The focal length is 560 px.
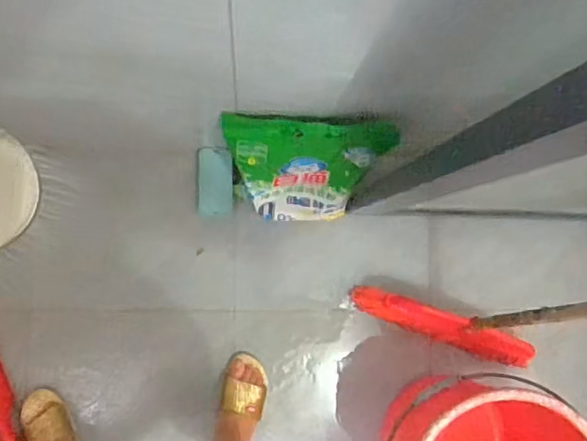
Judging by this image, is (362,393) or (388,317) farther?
(362,393)

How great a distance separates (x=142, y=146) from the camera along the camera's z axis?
3.632 ft

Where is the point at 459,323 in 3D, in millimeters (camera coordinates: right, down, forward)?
(299, 185, 1004)

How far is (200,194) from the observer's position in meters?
1.122

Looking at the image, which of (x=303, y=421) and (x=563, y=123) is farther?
(x=303, y=421)

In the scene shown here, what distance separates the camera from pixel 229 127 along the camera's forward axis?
87.0 centimetres

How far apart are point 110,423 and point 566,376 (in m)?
0.955

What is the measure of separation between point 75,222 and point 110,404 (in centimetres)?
38.2

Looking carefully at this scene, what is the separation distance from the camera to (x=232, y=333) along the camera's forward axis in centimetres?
115.4

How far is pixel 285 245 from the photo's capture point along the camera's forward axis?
45.36 inches

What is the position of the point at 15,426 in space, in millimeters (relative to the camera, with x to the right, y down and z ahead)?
(-518, 384, 1039)

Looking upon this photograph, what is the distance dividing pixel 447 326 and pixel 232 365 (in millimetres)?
431

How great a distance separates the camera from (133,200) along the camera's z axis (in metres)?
1.132

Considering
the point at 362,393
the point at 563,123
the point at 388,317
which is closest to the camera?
the point at 563,123

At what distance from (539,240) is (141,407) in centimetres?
92.3

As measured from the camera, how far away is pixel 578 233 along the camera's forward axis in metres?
1.216

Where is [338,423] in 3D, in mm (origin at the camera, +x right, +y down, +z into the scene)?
(93, 423, 1161)

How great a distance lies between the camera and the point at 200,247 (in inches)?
44.86

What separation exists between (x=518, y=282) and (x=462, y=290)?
0.135 metres

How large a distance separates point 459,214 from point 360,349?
35.9 centimetres

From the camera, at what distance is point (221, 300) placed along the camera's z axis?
3.765ft

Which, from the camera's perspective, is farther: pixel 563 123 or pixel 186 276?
pixel 186 276

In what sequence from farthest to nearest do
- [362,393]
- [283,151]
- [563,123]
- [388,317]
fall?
[362,393]
[388,317]
[283,151]
[563,123]
